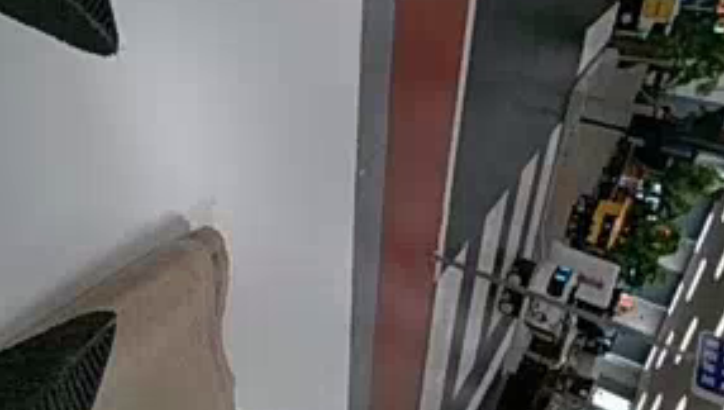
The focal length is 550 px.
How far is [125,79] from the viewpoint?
30.8cm

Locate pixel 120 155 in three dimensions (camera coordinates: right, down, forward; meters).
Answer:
(-0.146, -0.030, 0.321)

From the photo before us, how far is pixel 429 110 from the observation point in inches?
113.32

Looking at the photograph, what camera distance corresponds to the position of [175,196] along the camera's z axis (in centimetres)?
37.1

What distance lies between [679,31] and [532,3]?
547.3 centimetres

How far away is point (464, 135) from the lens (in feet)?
11.671

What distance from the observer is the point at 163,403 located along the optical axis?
381 mm

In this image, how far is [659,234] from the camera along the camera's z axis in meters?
10.229

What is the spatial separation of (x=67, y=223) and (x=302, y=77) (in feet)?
0.743

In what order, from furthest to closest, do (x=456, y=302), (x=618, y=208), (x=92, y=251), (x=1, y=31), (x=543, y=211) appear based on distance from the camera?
(x=618, y=208) > (x=543, y=211) > (x=456, y=302) > (x=92, y=251) > (x=1, y=31)

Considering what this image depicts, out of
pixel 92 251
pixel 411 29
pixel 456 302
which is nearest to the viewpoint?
pixel 92 251

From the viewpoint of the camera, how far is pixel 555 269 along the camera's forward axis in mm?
6209

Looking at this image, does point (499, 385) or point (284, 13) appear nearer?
point (284, 13)

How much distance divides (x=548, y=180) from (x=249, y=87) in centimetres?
675.5

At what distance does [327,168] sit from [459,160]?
10.353 feet

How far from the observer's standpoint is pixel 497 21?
11.256 ft

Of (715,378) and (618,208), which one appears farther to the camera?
(618,208)

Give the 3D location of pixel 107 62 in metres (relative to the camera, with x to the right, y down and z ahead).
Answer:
(-0.142, -0.080, 0.294)

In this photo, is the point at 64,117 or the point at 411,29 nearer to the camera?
the point at 64,117

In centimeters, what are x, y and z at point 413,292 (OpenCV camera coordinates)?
(32.7, 56.2, 360.1)

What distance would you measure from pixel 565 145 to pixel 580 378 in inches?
210.27

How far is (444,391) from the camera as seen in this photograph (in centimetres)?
530.1

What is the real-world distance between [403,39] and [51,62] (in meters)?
2.229
